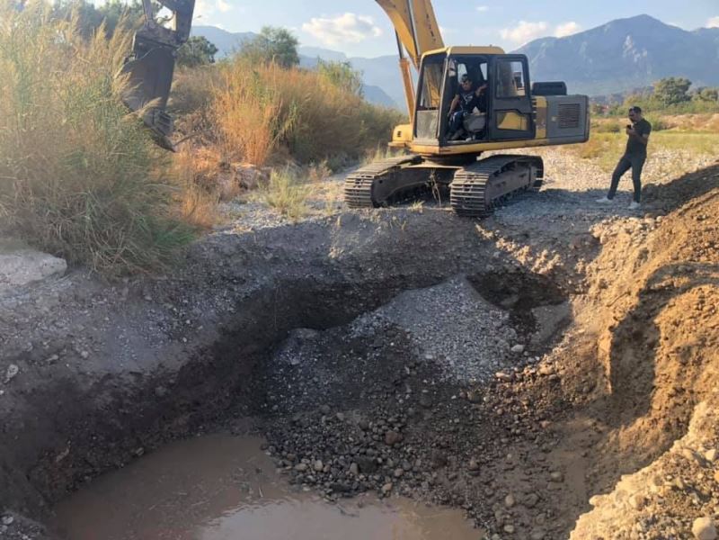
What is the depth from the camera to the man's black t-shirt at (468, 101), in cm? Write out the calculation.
Edge pixels: (473, 86), (472, 112)
Real size parallel to the image plane ≈ 32.1 cm
Size in the image = √((473 − 472)² + (112 − 86)²) = 26 px
Focal length ≈ 560 px
Distance = focal length × real size / size in the image = 560 × 32.1 / 26 = 691.4 cm
